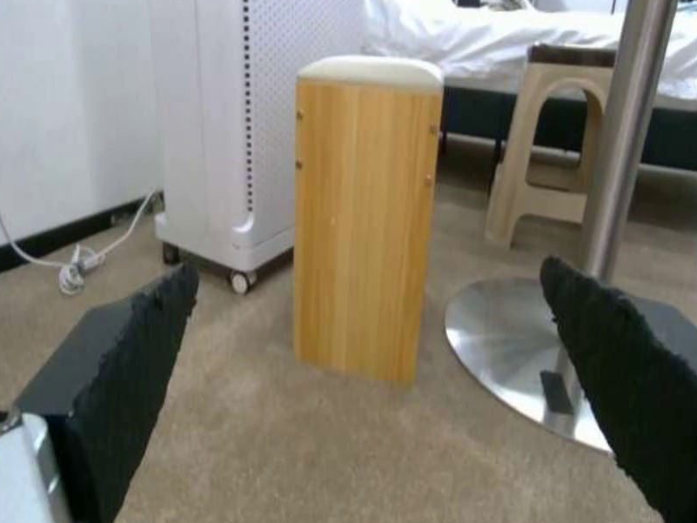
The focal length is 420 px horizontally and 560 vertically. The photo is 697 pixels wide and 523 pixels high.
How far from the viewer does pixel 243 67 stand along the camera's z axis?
884mm

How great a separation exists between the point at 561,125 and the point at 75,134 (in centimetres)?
159.6

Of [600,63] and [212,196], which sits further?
[600,63]

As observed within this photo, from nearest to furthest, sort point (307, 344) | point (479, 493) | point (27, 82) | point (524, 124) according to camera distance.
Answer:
1. point (479, 493)
2. point (307, 344)
3. point (27, 82)
4. point (524, 124)

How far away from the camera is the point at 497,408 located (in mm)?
752

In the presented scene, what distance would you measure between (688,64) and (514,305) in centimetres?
110.9

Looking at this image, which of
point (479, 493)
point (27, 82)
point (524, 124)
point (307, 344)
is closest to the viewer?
point (479, 493)

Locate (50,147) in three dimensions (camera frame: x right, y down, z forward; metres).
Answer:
(-0.808, -0.232, 1.118)

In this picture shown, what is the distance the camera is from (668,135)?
165.3 cm

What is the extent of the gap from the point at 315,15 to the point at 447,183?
1116 millimetres

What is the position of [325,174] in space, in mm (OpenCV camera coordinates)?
(-39, -111, 721)

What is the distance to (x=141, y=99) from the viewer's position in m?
1.366

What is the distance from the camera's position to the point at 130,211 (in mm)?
1397

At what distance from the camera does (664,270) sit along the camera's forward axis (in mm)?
1314

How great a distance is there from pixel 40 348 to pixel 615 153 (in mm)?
1125

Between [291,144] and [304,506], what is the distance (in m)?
0.696

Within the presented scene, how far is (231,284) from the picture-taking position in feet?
3.523

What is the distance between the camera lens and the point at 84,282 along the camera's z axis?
104.2cm

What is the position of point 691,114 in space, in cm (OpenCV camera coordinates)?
(127.7, -41.0, 159.6)

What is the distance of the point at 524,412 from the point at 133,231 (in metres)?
1.197

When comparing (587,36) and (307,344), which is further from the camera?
(587,36)

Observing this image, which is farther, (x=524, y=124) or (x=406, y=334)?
(x=524, y=124)

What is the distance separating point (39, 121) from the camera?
108.4 centimetres
